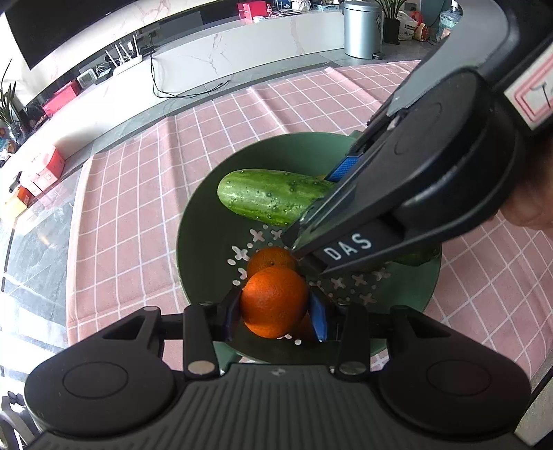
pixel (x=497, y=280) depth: 8.1 in.
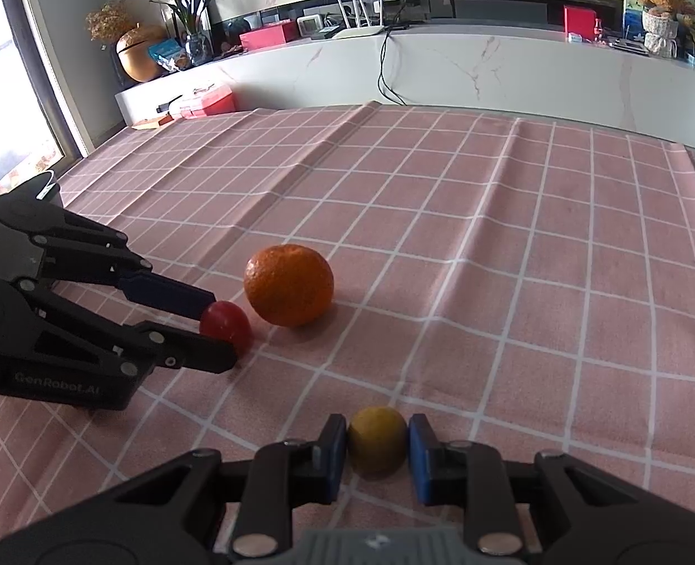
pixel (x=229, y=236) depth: 11.8 in.
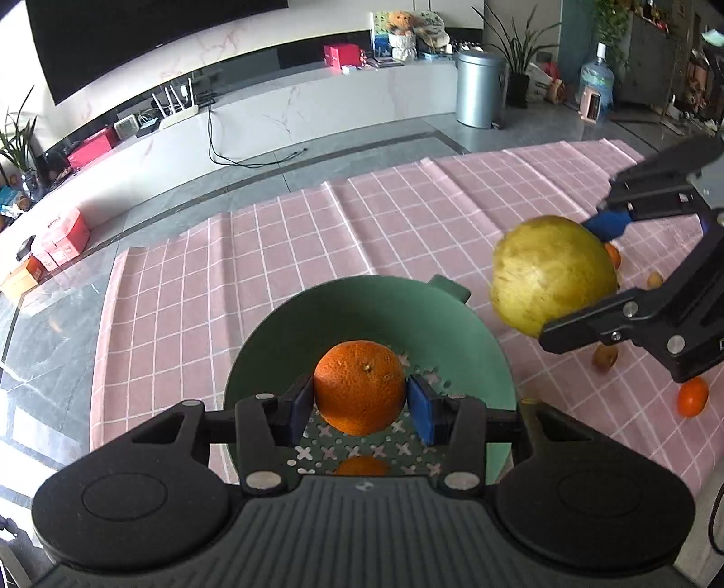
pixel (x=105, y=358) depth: 13.1 in.
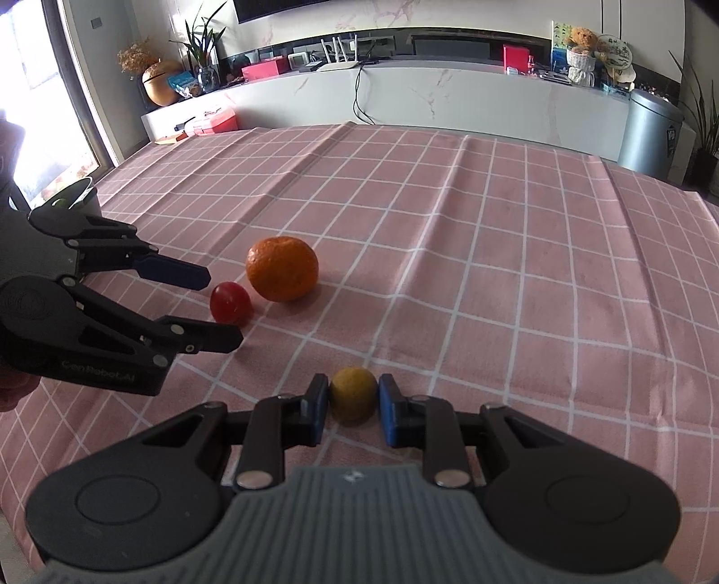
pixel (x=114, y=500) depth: 1.6 in.
